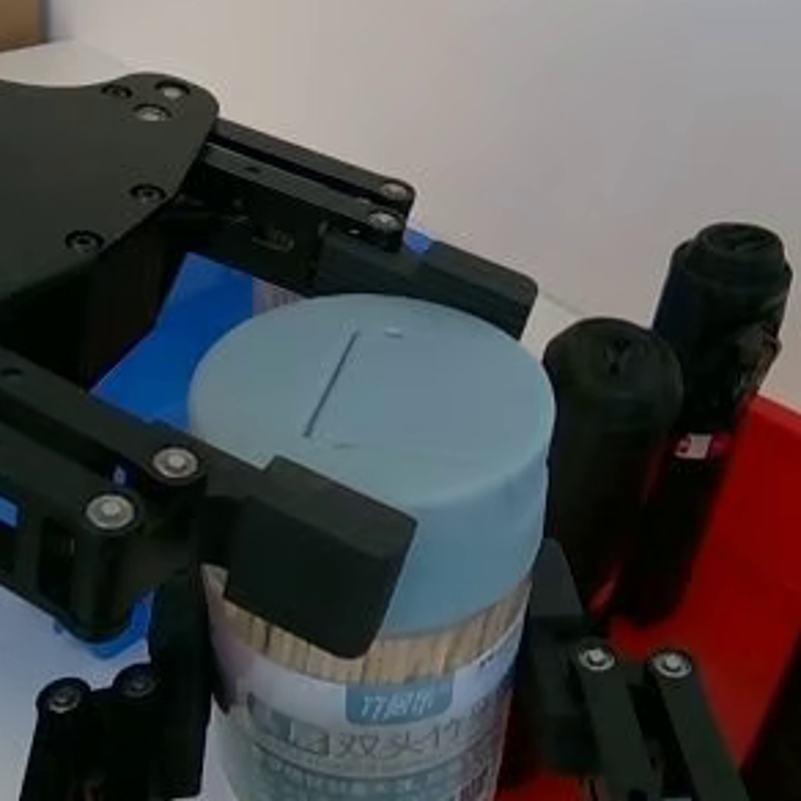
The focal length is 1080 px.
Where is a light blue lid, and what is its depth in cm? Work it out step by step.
Location: (410, 401)
Edges: (281, 309), (528, 567)
Apparent size = √((528 - 281)² + (567 - 309)²) = 357 px
Actual size ≈ 4.5 cm
Depth = focal length · actual size / apparent size = 1080 · 4.5 / 357 = 13.6 cm
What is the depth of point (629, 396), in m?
0.268
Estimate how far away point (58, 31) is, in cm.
89.5
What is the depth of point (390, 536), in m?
0.114
